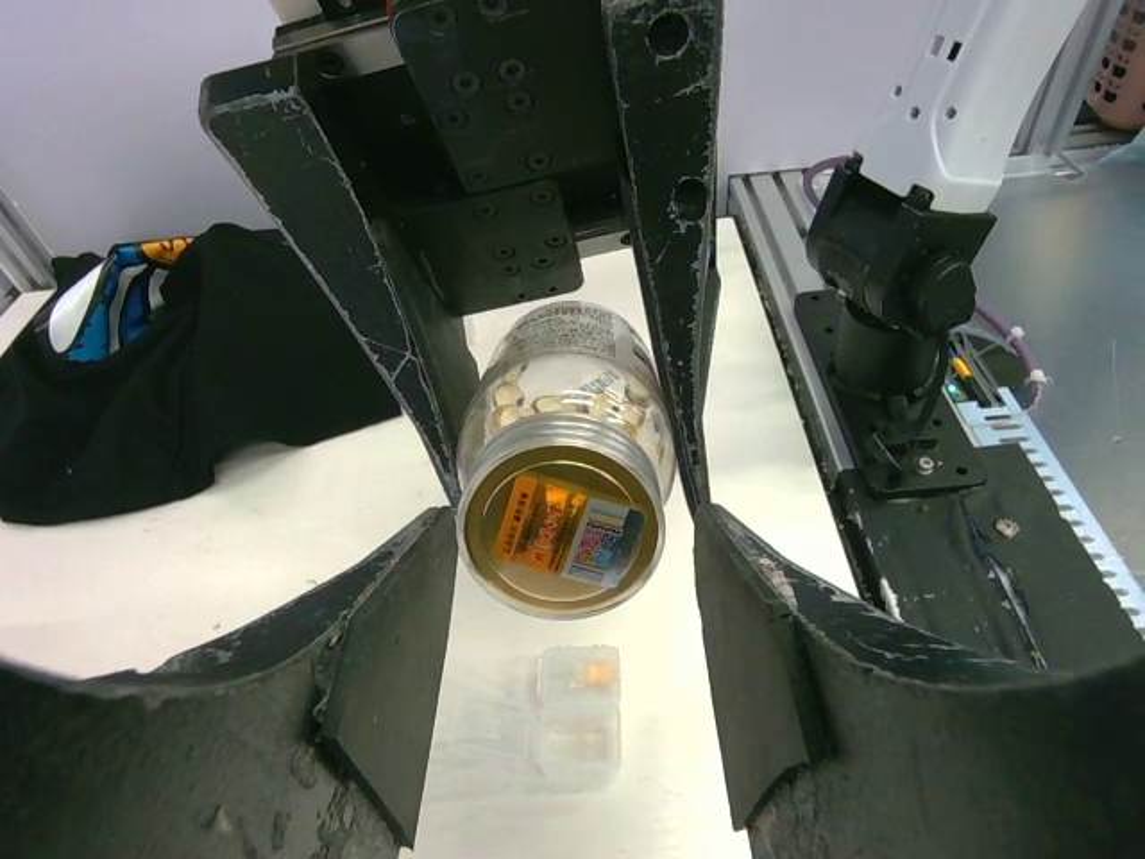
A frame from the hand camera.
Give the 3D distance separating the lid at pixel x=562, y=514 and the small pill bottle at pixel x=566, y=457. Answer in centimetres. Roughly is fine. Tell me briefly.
Close to 1 cm.
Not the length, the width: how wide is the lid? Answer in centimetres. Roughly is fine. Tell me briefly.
My estimate is 4 cm.
